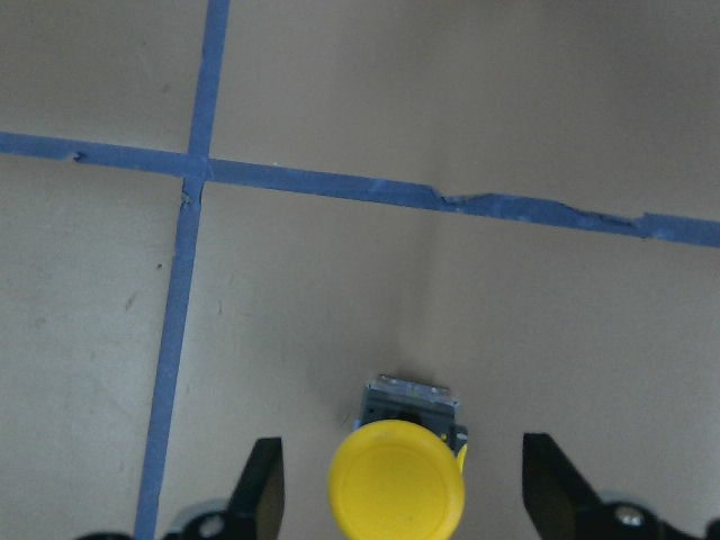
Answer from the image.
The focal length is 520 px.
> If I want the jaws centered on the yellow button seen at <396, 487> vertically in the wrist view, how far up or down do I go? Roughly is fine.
That's 2 millimeters down, gripper frame.
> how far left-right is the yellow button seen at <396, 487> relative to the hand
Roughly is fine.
That's 2 millimeters left.
